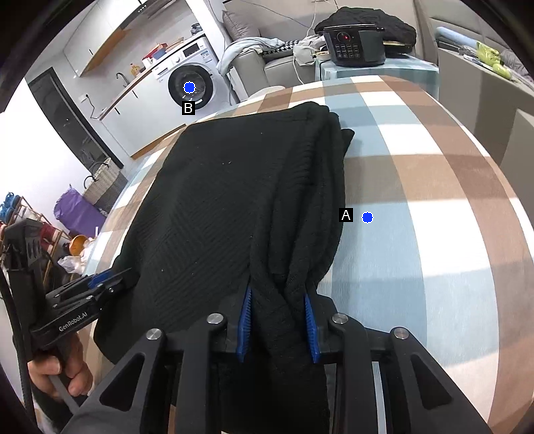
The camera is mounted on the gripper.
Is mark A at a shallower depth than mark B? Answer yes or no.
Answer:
Yes
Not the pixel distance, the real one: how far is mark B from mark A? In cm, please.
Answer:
235.2 cm
